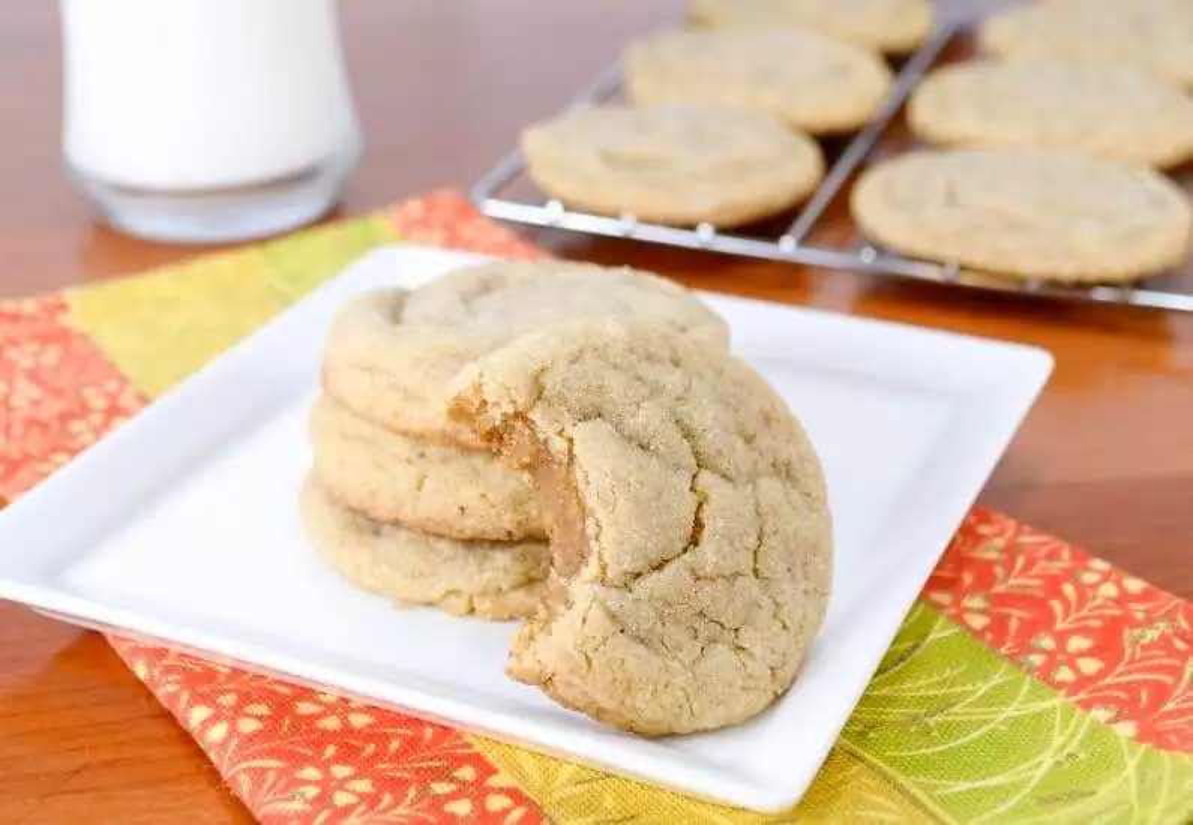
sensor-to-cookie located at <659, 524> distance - 405 mm.
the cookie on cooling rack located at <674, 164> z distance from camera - 635 mm.
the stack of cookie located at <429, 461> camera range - 451 mm.
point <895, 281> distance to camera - 619 mm.
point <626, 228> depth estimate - 628 mm.
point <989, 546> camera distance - 480 mm.
